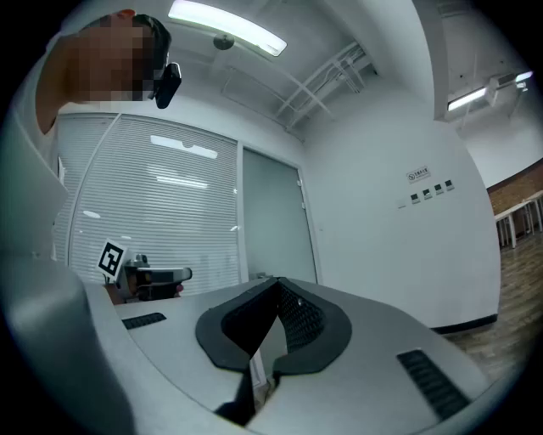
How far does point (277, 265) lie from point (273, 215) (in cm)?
50.8

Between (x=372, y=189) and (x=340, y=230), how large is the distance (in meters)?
0.594

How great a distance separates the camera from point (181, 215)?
779 millimetres

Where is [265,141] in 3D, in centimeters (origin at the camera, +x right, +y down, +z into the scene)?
(-11.1, -97.9, 157.2)

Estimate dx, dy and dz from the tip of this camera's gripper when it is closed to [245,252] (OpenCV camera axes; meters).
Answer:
(-0.213, 0.247, 0.870)

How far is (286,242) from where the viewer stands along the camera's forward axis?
1330 mm

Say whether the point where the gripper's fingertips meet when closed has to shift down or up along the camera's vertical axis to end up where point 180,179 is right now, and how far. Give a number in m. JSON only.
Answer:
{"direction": "up", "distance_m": 0.320}

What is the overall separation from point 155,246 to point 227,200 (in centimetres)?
62.2

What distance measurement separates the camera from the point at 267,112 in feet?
6.089

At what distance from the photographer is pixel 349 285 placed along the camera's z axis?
120.9cm

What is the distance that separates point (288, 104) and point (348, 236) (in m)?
2.127

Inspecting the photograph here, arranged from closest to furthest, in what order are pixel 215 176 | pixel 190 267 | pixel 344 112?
pixel 190 267, pixel 215 176, pixel 344 112

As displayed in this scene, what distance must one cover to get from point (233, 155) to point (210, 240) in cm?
85.4

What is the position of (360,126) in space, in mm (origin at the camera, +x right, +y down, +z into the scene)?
(1142, -1168, 1296)

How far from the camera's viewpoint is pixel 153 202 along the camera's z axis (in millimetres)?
680

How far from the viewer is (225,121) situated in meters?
1.273

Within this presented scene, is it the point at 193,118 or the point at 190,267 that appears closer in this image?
the point at 190,267

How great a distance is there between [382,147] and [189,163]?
6.397 ft

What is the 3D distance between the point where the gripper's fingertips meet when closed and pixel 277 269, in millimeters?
1155

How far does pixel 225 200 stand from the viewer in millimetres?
1006

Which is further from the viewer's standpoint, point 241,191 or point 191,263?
point 241,191

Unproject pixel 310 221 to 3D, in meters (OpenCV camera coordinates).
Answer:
(0.485, 0.084, 1.617)

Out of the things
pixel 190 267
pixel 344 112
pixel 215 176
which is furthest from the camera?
pixel 344 112

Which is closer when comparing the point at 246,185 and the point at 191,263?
the point at 191,263

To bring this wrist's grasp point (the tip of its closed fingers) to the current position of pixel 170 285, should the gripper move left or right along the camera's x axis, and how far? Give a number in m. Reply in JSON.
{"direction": "left", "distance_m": 0.162}

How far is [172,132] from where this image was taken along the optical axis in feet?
2.830

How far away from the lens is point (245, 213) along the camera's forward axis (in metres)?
1.160
